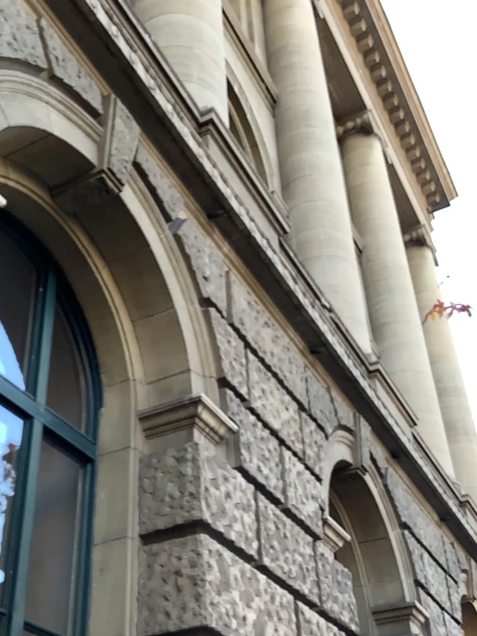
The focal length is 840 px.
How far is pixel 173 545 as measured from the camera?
13.2 ft

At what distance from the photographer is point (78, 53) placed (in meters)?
4.45

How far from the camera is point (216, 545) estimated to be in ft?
14.1

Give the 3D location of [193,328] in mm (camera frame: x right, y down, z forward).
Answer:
(-266, 63, 4905)

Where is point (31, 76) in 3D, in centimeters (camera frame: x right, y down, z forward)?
(-98, -114, 400)

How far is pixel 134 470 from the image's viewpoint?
4.38 meters

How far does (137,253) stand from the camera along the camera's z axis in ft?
15.6

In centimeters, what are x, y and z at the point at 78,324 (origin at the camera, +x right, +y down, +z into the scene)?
(-91, 4, 476)

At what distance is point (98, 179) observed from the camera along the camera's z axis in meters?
4.52

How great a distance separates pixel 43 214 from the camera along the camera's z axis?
447 centimetres

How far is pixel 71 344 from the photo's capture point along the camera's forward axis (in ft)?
15.2

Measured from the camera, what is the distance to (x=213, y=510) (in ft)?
14.4
